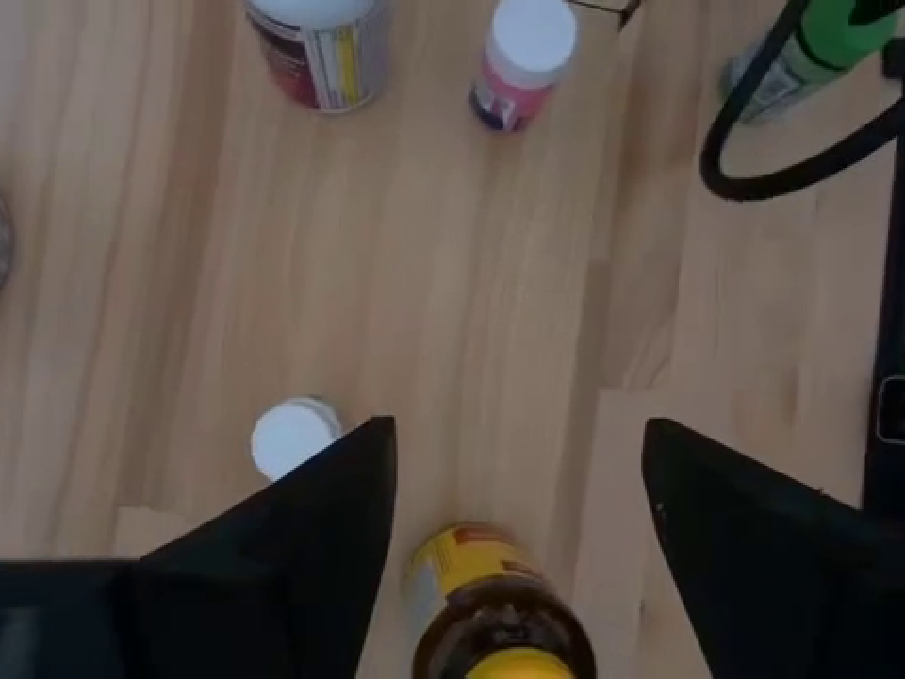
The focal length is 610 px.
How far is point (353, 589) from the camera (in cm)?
7.9
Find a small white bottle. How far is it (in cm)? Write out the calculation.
Location: (532, 36)
Edge pixels: (484, 52), (561, 74)
Size in pixels = sqrt((561 - 484)^2 + (74 - 52)^2) = 80 px
True size: about 3.6 cm
Distance = focal length * true size / size in pixels = 610 * 3.6 / 80 = 27.4 cm
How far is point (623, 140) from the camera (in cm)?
40.1
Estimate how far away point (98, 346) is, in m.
0.351
